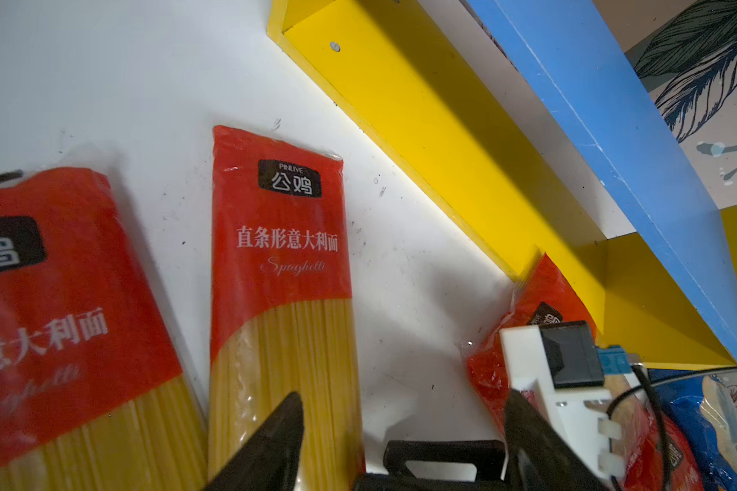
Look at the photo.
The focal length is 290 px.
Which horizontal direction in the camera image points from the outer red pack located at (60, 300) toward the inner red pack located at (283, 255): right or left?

right

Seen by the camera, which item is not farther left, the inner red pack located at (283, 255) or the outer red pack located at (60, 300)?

the inner red pack

